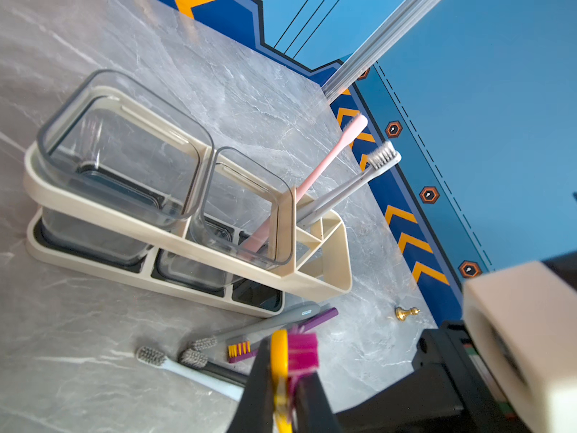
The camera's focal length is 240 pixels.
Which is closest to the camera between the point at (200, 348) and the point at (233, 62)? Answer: the point at (200, 348)
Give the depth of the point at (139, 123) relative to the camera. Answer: around 16.3 cm
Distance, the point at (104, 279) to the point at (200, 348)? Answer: around 9.6 cm
